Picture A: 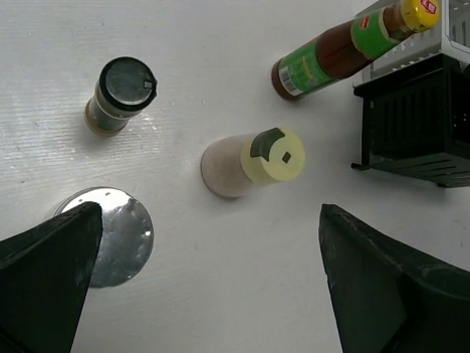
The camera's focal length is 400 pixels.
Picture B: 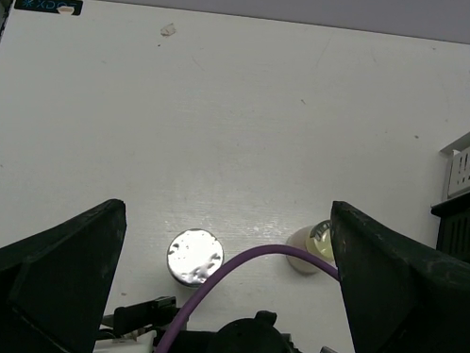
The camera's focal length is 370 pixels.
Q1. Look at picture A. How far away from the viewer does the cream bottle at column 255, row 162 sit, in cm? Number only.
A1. 33.2

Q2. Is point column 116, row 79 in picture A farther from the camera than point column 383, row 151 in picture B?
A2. no

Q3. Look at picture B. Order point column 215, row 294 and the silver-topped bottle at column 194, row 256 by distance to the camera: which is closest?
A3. silver-topped bottle at column 194, row 256

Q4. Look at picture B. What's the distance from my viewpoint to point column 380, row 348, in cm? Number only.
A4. 9.6

